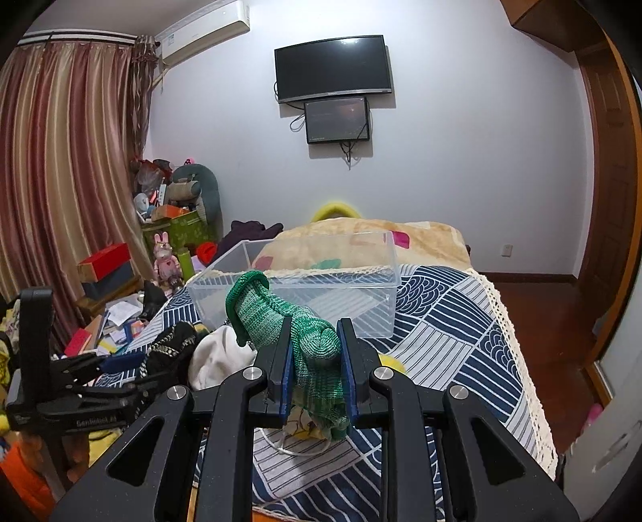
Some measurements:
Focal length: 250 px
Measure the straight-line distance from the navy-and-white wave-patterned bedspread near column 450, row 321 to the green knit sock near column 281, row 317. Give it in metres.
0.21

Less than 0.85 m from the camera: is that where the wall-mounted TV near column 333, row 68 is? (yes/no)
no

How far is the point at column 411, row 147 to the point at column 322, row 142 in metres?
0.56

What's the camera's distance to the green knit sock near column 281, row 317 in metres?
0.12

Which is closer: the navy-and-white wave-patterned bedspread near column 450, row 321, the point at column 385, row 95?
navy-and-white wave-patterned bedspread near column 450, row 321

